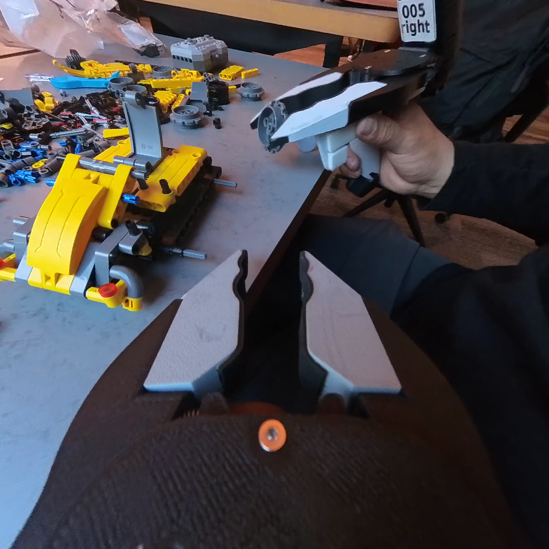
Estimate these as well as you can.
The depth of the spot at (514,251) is 45.7 inches.
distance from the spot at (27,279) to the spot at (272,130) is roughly 7.9 inches
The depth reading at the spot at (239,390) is 5.6 inches.
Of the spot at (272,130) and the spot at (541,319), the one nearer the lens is the spot at (541,319).
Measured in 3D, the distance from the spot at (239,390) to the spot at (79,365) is 3.4 inches.
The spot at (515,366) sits 4.9 inches from the camera.
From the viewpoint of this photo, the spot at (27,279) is 4.8 inches away.
